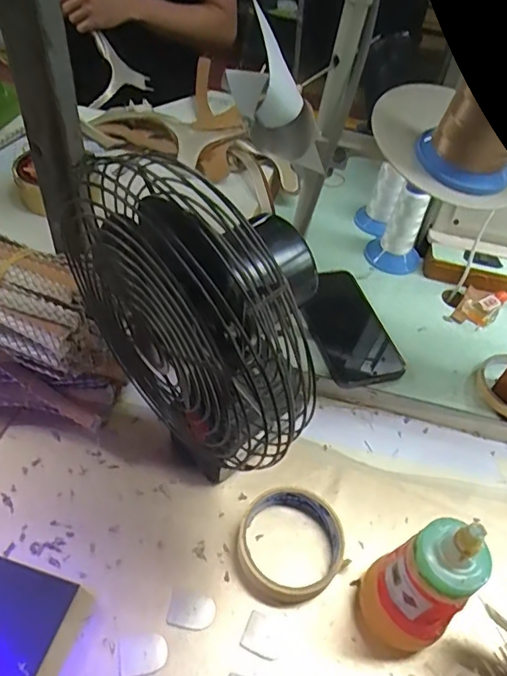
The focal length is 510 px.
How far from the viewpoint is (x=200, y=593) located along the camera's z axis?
40.8 centimetres

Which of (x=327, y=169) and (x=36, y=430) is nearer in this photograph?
(x=327, y=169)

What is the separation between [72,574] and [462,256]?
1.802ft

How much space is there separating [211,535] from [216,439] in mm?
103

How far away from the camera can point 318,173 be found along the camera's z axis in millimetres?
400

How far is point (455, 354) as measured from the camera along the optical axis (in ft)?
1.853

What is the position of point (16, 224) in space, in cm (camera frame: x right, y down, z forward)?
(-28.7, -13.8, 62.0)

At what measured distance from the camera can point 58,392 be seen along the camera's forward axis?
1.566 ft

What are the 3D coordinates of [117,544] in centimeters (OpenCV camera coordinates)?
(-11.3, 17.2, 42.6)

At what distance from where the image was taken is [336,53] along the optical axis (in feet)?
1.164

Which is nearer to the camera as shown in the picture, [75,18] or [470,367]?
[470,367]

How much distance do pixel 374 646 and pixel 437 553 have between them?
123 millimetres

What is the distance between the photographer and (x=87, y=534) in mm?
427

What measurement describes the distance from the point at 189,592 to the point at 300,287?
257mm

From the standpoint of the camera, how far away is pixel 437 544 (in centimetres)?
32.6

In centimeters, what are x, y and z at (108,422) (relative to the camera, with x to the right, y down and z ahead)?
(-14.3, 8.3, 50.4)

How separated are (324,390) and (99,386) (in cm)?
22.3

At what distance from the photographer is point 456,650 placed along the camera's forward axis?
0.399 metres

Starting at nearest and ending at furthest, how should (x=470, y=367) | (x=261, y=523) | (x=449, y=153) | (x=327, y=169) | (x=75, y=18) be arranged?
1. (x=449, y=153)
2. (x=327, y=169)
3. (x=261, y=523)
4. (x=470, y=367)
5. (x=75, y=18)

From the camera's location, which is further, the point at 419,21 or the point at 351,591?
the point at 419,21

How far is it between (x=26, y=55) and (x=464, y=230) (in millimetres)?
544

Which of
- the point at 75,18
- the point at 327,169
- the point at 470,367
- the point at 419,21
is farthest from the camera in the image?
the point at 75,18

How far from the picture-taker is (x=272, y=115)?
334mm
